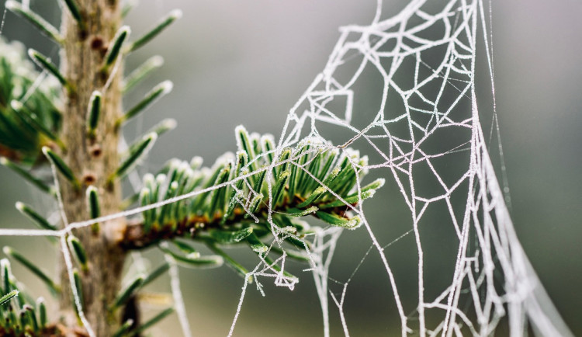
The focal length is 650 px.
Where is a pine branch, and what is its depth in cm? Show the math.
Position in the image: (241, 190)
Edges: (132, 220), (381, 181)
Apparent span = sqrt((381 - 132)^2 + (220 - 181)^2) = 252 px
Actual span ≈ 5.6 cm
Depth = focal length * actual span / apparent span = 650 * 5.6 / 252 = 14.4 cm
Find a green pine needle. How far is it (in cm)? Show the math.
Position in the image: (156, 29)
Edges: (128, 51), (181, 11)
Apparent span = sqrt((181 - 128)^2 + (51 - 11)^2) = 66 px
Actual span ≈ 1.7 cm
Depth = focal length * actual span / apparent span = 650 * 1.7 / 66 = 16.7 cm
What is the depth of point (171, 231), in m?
0.156
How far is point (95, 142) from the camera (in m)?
0.164
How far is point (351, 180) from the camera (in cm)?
14.0
